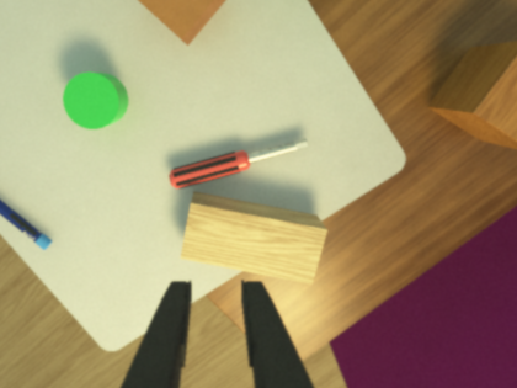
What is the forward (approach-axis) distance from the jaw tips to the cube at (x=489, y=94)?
5.1 inches or so.
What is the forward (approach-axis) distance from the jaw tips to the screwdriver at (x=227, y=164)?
6.7 inches or so.
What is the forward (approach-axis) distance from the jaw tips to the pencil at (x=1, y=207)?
7.2 inches or so.
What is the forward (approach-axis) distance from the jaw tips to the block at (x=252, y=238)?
6.1 inches or so.
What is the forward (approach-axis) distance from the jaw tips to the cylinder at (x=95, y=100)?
6.4 inches or so.
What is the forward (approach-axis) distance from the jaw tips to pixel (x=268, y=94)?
7.3 inches or so.
